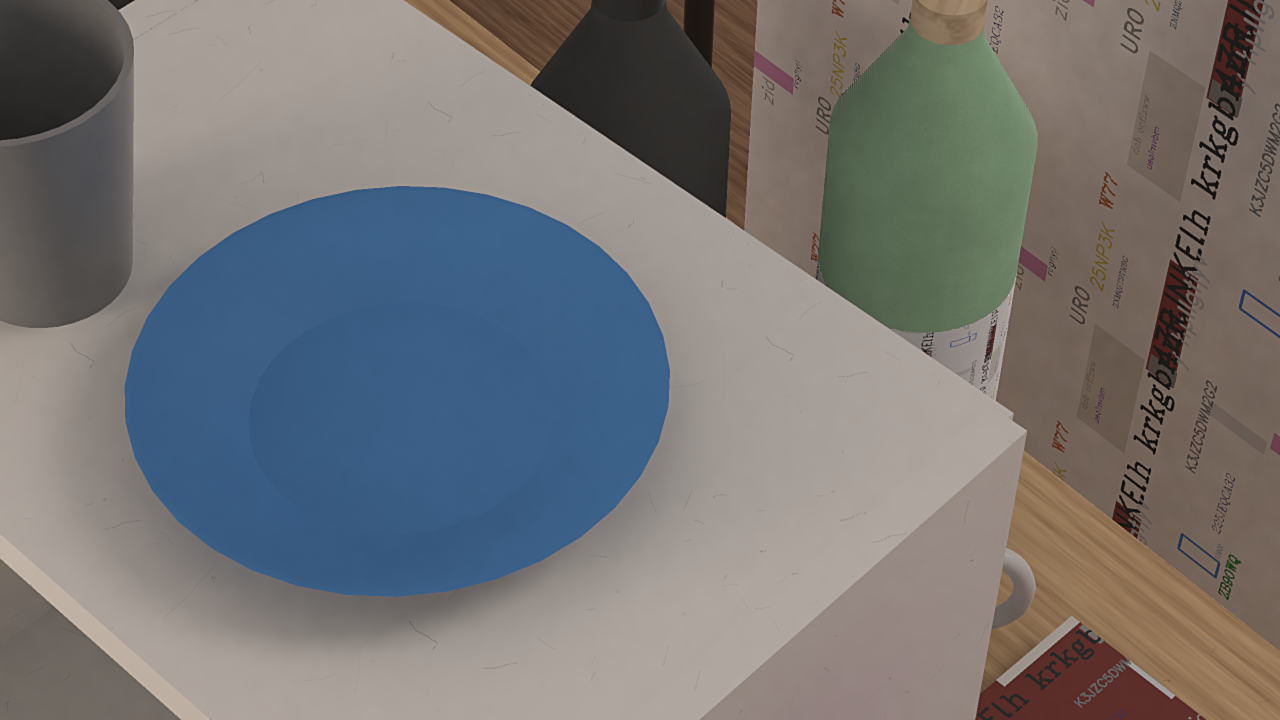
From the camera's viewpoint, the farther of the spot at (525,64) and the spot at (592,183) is the spot at (525,64).
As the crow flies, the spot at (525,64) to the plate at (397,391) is 23.4 inches.
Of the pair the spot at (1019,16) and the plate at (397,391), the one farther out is the spot at (1019,16).
